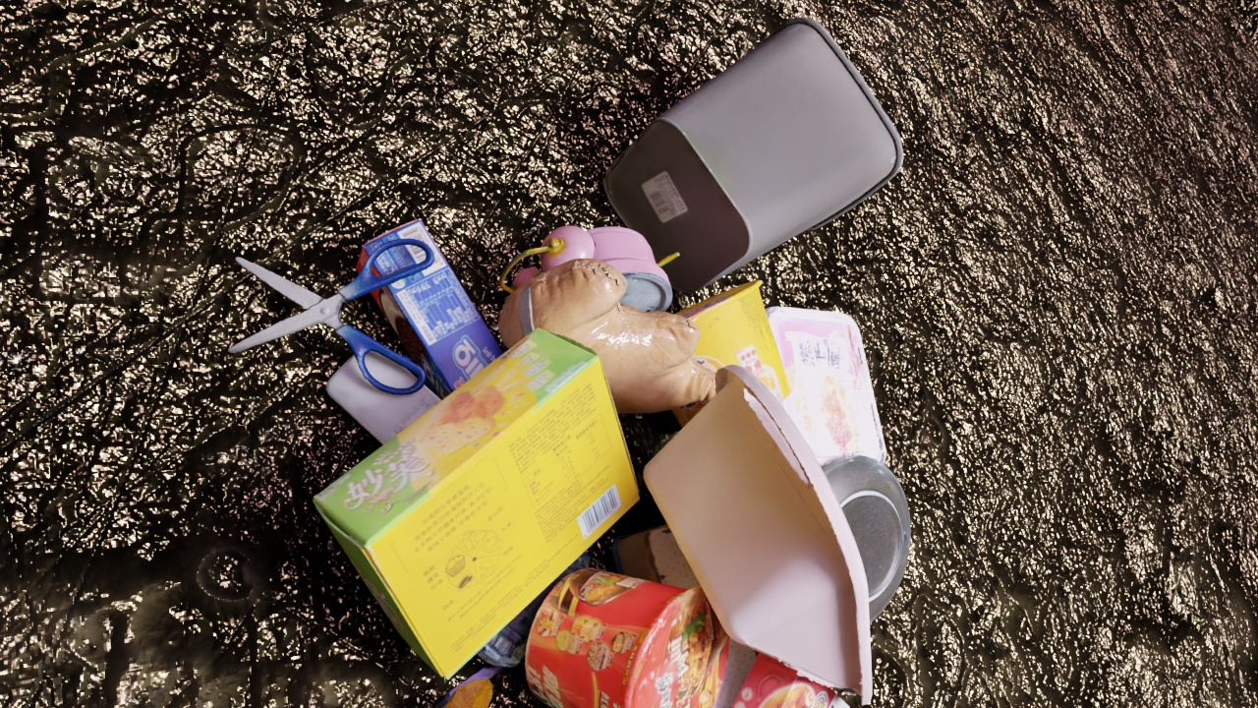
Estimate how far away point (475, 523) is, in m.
0.618
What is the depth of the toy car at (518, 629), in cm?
71.6
